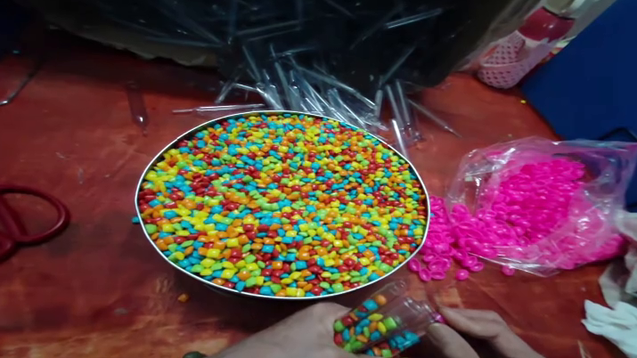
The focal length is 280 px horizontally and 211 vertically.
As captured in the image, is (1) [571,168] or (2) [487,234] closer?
(2) [487,234]

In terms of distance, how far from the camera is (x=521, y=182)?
37.9 centimetres

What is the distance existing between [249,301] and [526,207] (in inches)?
15.16

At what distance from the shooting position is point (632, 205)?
384 millimetres

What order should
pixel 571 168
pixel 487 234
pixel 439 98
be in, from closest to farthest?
pixel 487 234
pixel 571 168
pixel 439 98

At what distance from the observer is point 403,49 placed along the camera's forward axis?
1.618 ft

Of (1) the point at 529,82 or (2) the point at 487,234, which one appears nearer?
(2) the point at 487,234

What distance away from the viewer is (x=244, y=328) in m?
0.23

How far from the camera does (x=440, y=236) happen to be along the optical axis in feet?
1.03

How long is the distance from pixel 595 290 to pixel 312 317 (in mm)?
370

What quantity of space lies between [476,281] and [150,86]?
545 millimetres

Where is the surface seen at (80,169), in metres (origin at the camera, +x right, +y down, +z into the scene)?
(-0.260, -0.011, 0.323)

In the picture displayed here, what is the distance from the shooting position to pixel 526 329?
0.26 meters

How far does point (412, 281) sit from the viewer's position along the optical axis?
0.28 meters

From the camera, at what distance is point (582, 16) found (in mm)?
498

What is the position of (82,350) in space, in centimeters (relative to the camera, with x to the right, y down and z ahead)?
(-18.6, 18.0, 20.7)

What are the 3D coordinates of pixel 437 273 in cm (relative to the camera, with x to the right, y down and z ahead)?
(13.3, 13.9, 28.8)

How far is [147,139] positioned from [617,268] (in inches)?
25.10

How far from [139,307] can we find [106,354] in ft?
0.15

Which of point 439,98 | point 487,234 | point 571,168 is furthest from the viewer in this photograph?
point 439,98

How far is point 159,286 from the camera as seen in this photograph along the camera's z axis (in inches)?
9.75

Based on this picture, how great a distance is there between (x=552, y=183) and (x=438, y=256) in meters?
0.23
